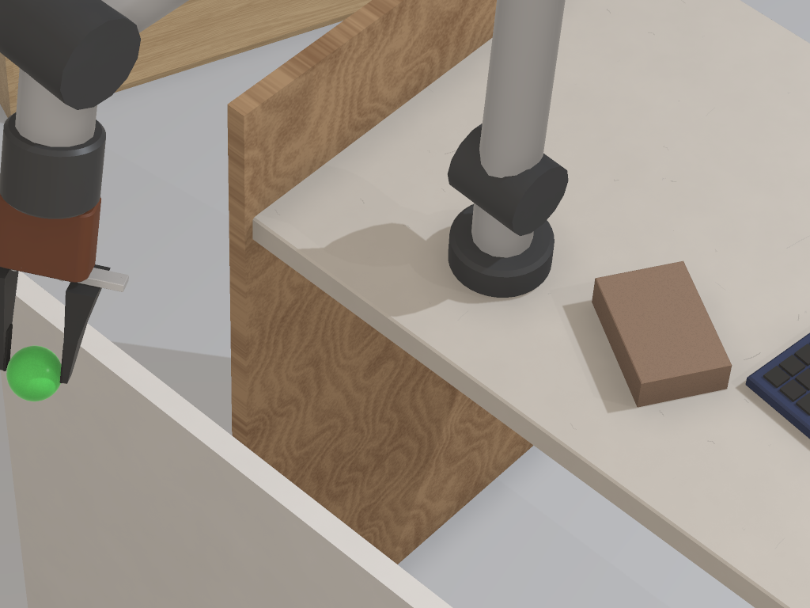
<question>What is the depth value of the box at pixel (x=660, y=334)? No need to be exact.</question>
<answer>Looks like 233 centimetres.</answer>
<question>What depth does the camera see the ball at pixel (x=34, y=373) at? No need to be exact.</question>
<answer>Estimated at 194 centimetres.</answer>
<question>Let me know the depth of pixel (x=109, y=77). No need to be exact.</question>
<answer>182 centimetres or so.</answer>
<question>What's the as-the-crow-flies distance from the ball at pixel (x=34, y=373) to the box at pixel (x=660, y=334)? No need to be exact.</question>
<answer>Somewhere around 62 centimetres.</answer>
<question>I'd like to know the distance between pixel (x=802, y=431) and pixel (x=92, y=321). No need to be exact.</question>
<answer>It's about 128 centimetres.</answer>
<question>How far back from the lens is pixel (x=802, y=431)? No need to be exact.</question>
<answer>Around 230 centimetres.</answer>
<question>How far off is pixel (x=92, y=321) from whoever took this picture? No need to be exact.</question>
<answer>Somewhere near 336 centimetres.</answer>
